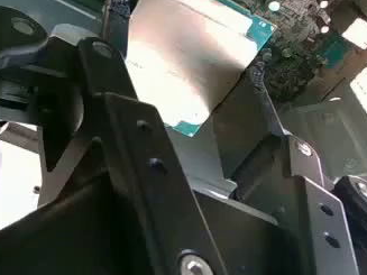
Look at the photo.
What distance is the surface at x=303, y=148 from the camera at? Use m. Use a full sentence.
The distance between the lens and the surface at x=303, y=148 is 0.126 m.
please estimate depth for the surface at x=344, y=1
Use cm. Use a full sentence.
The camera is separated from the surface at x=344, y=1 by 33.0 cm.
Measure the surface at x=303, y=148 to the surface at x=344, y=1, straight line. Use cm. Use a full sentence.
The surface at x=303, y=148 and the surface at x=344, y=1 sit about 24.5 cm from each other.
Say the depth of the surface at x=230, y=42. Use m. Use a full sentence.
The estimated depth of the surface at x=230, y=42 from the camera is 0.158 m.
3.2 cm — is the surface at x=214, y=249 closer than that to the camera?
Nope.
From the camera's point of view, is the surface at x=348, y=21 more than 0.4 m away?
Nope.
